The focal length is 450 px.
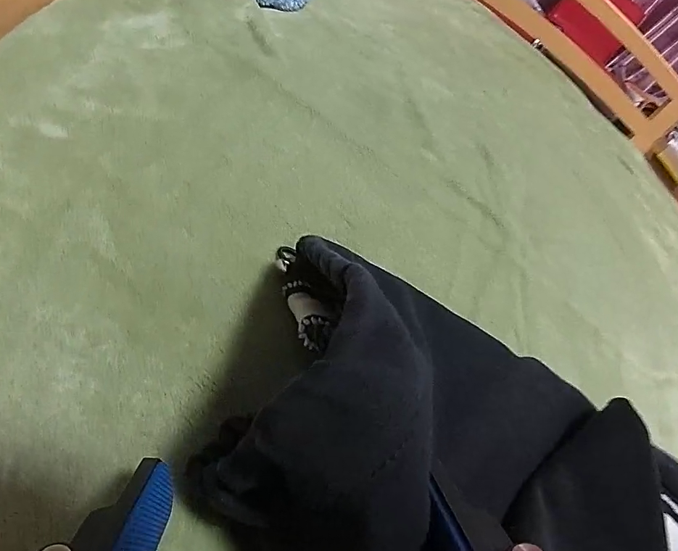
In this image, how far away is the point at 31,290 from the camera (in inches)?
5.14

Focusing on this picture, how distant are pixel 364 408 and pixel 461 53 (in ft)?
1.997

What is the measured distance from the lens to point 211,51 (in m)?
0.269

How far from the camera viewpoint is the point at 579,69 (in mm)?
899

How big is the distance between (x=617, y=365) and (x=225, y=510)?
330 millimetres

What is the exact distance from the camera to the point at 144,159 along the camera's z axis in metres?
0.187

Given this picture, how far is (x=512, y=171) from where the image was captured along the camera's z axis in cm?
39.0

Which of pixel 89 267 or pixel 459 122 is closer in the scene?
pixel 89 267

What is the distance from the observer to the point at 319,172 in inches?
9.46

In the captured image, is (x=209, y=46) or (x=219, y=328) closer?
(x=219, y=328)

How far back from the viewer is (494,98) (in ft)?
1.662

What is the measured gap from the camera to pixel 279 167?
227mm

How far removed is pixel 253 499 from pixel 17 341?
9.5 centimetres

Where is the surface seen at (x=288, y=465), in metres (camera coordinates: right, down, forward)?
(-0.012, 0.046, 0.101)

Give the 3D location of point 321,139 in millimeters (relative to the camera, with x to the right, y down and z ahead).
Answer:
(-9, -83, 261)

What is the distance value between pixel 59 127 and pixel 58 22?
12.2 centimetres

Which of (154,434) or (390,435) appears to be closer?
(390,435)

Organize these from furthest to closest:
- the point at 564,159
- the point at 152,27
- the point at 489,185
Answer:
the point at 564,159
the point at 489,185
the point at 152,27

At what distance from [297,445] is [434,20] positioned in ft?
2.330

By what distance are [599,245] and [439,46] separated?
1.040ft

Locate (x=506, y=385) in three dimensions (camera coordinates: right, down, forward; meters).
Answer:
(0.077, 0.047, 0.187)

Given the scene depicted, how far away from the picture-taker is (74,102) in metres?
0.188

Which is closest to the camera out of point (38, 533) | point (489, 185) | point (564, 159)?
point (38, 533)
